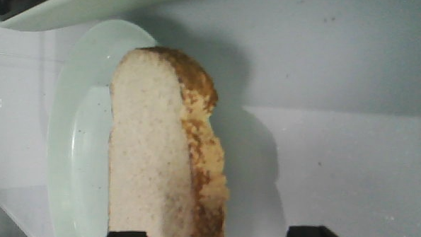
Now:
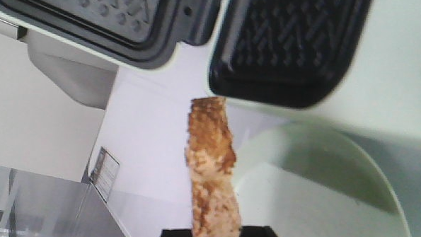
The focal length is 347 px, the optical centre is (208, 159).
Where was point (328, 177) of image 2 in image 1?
hidden
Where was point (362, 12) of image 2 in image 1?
out of view
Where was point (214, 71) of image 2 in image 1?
out of view
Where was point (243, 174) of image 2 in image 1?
[83, 105]
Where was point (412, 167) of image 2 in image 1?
[206, 34]
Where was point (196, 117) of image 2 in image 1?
moved
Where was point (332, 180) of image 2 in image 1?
hidden
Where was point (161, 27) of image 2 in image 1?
out of view
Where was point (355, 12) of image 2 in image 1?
out of view
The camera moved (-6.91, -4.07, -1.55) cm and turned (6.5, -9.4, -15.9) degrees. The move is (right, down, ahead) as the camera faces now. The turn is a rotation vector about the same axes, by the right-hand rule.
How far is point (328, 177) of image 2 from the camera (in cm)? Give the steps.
Same point in image 1: hidden, so can't triangulate
Depth by eye ≈ 22.8 cm
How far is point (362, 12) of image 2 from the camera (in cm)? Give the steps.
Same point in image 1: out of view, so can't triangulate
Depth by eye ≈ 17.0 cm
